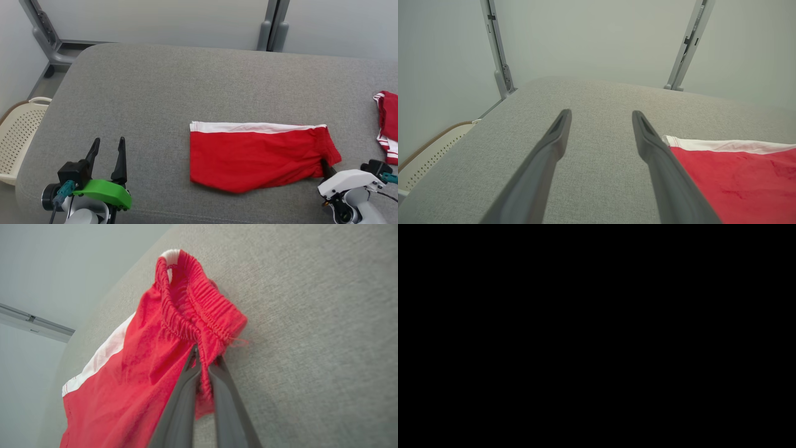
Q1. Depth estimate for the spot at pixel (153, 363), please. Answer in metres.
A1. 0.150

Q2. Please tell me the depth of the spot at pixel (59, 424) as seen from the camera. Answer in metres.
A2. 0.313

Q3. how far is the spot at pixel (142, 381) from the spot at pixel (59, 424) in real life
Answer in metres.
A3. 0.317

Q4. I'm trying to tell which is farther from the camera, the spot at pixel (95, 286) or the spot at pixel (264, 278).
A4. spot at pixel (95, 286)

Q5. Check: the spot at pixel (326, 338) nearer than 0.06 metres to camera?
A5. no

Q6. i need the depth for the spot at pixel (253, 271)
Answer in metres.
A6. 0.135

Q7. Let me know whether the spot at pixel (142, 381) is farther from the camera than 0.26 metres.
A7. no

